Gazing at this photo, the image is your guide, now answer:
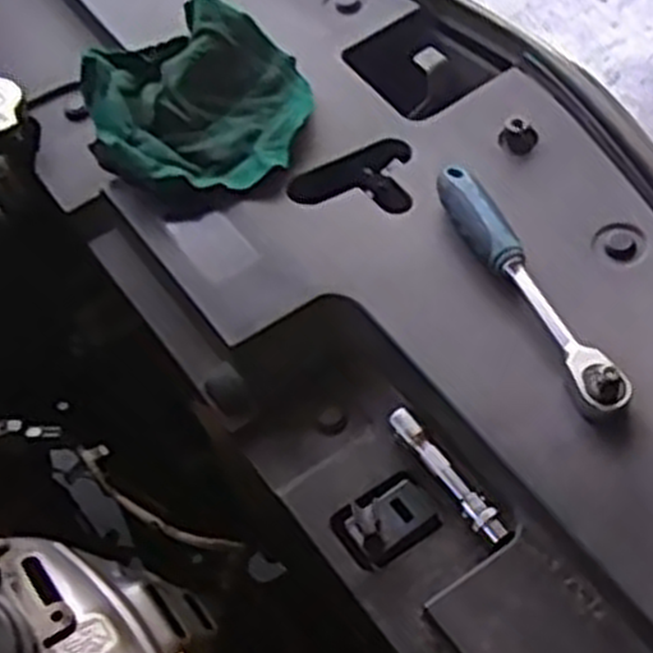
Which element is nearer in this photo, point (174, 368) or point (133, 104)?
point (133, 104)

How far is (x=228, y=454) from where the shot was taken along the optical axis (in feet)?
2.384

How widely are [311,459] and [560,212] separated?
21.4 centimetres

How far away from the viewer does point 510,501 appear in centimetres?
47.1

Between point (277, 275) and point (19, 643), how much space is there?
0.778 feet

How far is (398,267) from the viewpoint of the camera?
56.7 cm

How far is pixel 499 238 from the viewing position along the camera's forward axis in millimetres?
544

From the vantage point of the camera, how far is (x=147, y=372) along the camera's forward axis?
2.247 feet

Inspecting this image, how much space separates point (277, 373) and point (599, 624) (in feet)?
0.724

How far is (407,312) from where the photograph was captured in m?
0.546

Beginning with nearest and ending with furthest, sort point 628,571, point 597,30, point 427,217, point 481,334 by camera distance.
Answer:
point 628,571
point 481,334
point 427,217
point 597,30

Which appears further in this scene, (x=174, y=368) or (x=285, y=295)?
(x=174, y=368)

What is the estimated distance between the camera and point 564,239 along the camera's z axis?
571 mm

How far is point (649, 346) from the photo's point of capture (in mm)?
503

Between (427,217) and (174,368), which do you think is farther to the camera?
(174,368)

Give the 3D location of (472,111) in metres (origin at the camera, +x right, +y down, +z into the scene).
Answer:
(0.096, -0.137, 0.646)

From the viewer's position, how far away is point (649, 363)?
49.6 cm

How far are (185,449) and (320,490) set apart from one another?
0.224m

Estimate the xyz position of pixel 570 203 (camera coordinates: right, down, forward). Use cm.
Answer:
(14.9, -7.3, 59.0)

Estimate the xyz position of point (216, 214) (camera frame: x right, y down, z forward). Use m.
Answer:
(-0.062, -0.063, 0.595)

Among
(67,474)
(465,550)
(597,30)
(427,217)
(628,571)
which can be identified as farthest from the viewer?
(597,30)

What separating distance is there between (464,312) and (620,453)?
4.88 inches

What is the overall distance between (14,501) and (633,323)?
1.409 feet
